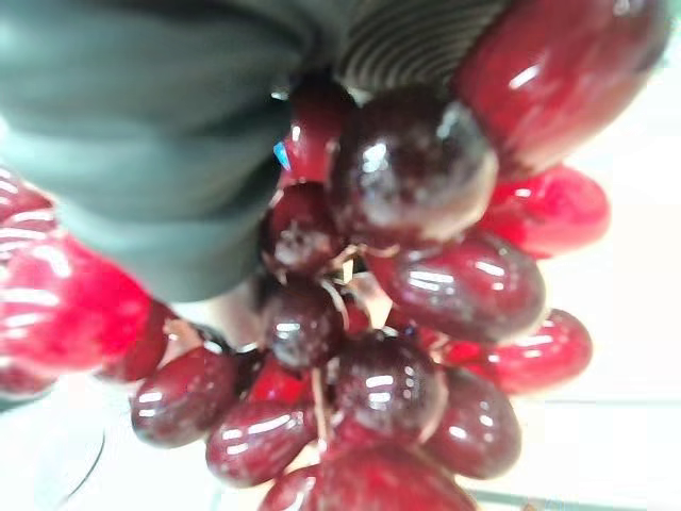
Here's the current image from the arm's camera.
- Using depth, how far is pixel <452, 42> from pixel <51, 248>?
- ~84 millimeters
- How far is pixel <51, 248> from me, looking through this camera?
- ~65 millimeters
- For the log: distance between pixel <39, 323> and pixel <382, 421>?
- ~69 millimeters
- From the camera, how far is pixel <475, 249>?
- ~65 millimeters
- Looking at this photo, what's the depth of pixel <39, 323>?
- ~63 millimeters
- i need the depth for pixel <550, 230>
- ~80 millimeters
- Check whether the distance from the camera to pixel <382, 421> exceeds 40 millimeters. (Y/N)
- Y
